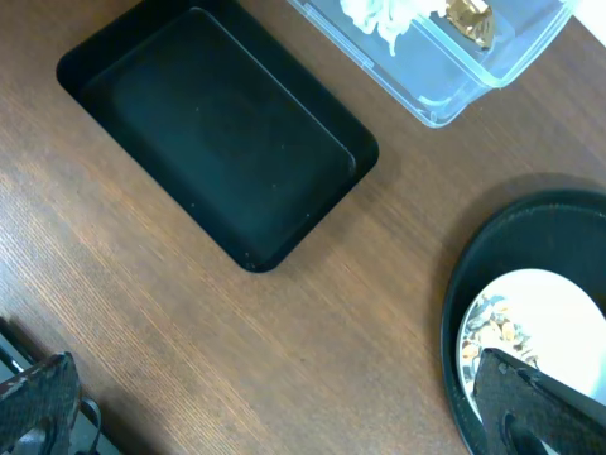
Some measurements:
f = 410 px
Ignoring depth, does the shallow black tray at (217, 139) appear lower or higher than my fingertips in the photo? higher
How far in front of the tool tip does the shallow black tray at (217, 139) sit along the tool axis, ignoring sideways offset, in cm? approx. 34.2 cm
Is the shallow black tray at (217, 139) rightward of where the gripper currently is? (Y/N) N
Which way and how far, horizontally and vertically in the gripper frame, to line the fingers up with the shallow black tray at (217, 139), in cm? left: 6.4 cm and down: 3.0 cm
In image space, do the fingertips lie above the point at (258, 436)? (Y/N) Y
